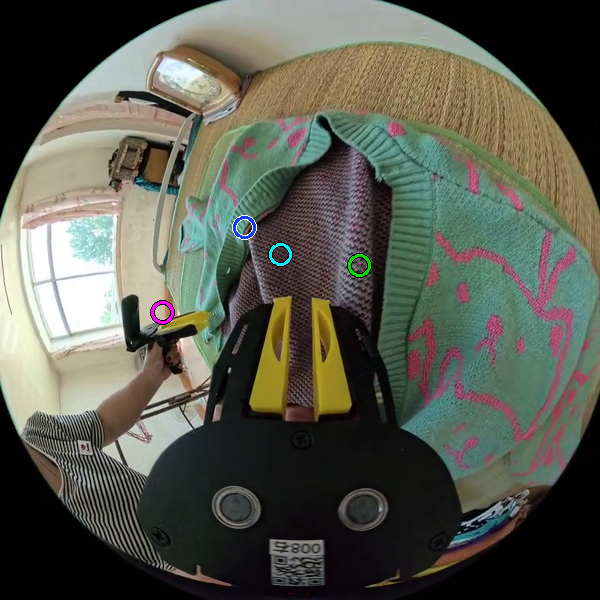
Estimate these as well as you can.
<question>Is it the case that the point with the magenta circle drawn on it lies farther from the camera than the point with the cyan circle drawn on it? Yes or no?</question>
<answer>yes</answer>
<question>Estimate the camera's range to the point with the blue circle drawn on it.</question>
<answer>21.7 cm</answer>
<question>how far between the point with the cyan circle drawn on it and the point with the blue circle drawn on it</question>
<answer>6.8 cm</answer>
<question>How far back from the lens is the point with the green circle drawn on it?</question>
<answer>14.4 cm</answer>
